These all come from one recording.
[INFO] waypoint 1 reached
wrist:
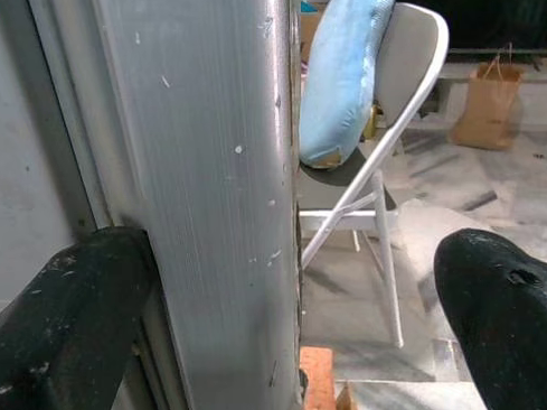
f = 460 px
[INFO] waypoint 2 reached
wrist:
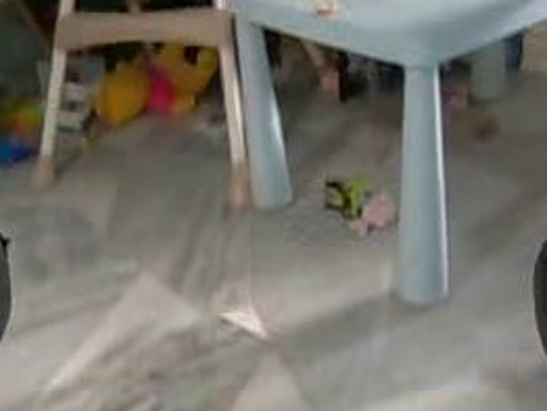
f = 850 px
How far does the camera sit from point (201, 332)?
1.439 metres

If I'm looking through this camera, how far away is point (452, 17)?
1.273 metres

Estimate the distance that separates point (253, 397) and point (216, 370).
0.091 metres

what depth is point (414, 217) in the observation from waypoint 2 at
1.346 metres

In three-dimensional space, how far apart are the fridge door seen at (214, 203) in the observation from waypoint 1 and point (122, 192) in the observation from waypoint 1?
0.021 metres

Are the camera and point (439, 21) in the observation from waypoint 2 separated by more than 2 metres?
no

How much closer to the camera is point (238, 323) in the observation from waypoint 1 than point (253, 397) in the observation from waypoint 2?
1.190 metres

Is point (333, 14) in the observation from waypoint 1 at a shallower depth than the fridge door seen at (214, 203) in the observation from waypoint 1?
no

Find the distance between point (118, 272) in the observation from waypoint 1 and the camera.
0.082 metres

